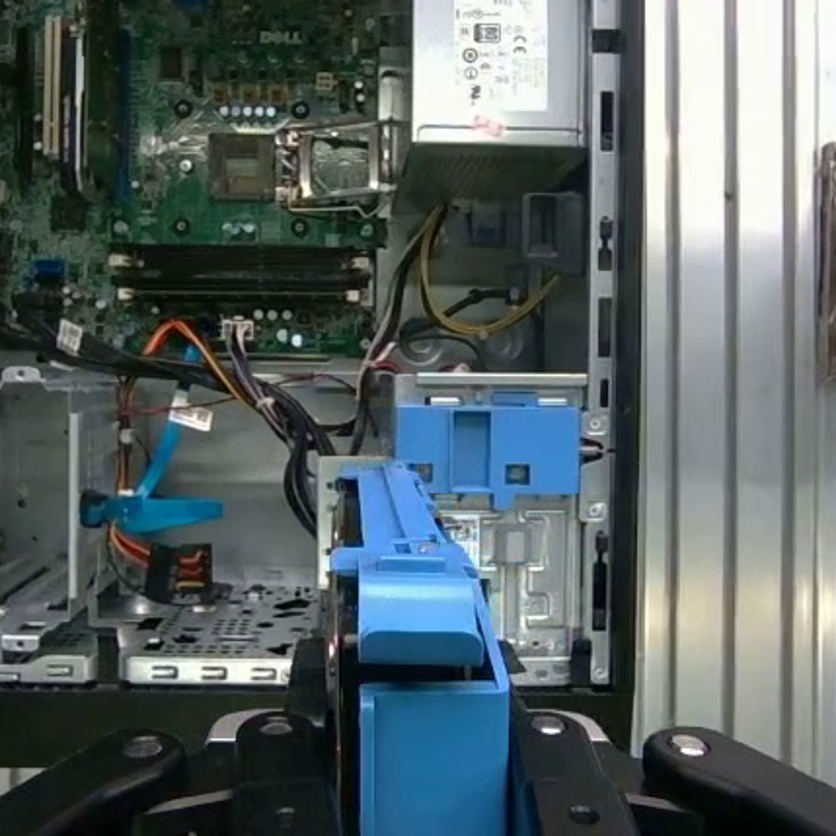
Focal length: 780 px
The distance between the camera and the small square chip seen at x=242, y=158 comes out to 489 mm.
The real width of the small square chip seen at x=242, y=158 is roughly 41 mm.
